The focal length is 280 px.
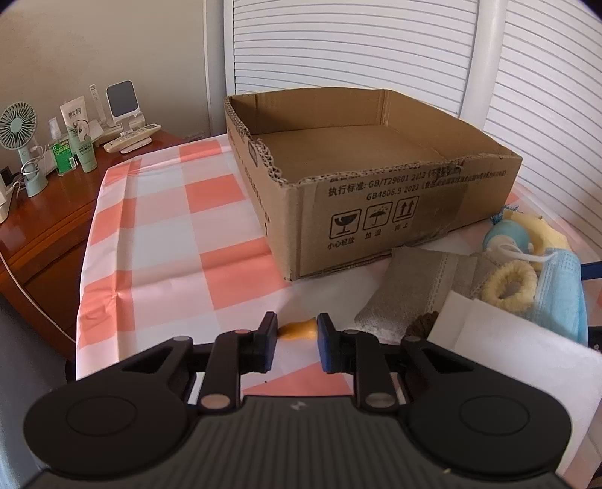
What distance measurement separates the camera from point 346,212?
16.2 centimetres

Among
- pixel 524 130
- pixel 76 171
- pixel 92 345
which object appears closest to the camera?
pixel 92 345

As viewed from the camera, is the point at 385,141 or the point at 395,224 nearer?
the point at 395,224

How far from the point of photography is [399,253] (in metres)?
0.194

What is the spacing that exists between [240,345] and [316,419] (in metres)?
0.053

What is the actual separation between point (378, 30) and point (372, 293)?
57.3 centimetres

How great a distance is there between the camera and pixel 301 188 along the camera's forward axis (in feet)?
0.452

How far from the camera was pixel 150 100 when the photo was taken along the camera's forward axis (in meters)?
0.689

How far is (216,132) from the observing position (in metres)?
0.937

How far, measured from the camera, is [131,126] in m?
0.549

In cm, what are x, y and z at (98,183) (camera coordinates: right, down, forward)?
(-35.8, -12.5, 40.2)

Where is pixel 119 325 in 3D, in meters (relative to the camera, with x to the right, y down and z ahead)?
(-0.118, 0.048, 0.154)

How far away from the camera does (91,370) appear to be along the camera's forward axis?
134 mm

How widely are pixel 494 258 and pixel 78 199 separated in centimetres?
56.8

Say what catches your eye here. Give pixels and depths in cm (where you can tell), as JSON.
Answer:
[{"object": "wooden side table", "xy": [45, 226]}, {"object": "blue face mask", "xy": [561, 293]}, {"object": "grey pouch", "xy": [406, 293], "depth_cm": 16.5}, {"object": "white sheet", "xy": [508, 357], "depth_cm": 9.8}, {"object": "open cardboard box", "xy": [376, 181], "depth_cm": 15.3}, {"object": "small fan", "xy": [21, 147]}]

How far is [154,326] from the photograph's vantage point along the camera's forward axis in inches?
6.31

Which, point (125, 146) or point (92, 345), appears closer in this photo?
point (92, 345)

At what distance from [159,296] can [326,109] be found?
0.328 metres
